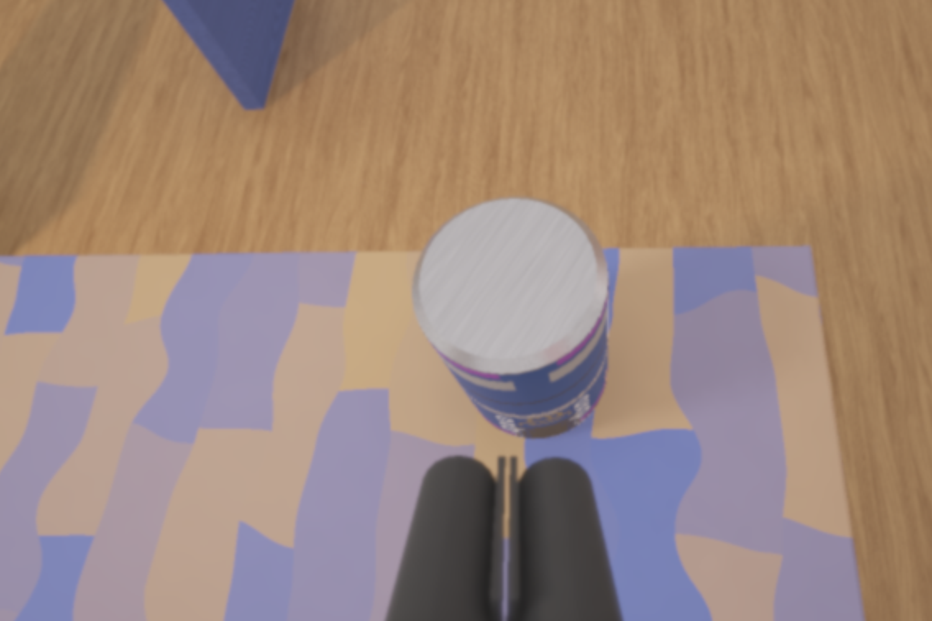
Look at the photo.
Operator: Is the fingertip distance to the can shorter than 7.8cm? Answer yes or no.
Robot: no
Operator: Is the spot at pixel <94, 386> left or right of the robot hand?
Robot: Left, judging by the image.
Operator: my fingertips and the spot at pixel <614, 495>: how far apart?
Robot: Roughly 19.6cm.
Operator: Identify whether the spot at pixel <676, 487> is left or right of the gripper in the image.
Robot: The answer is right.
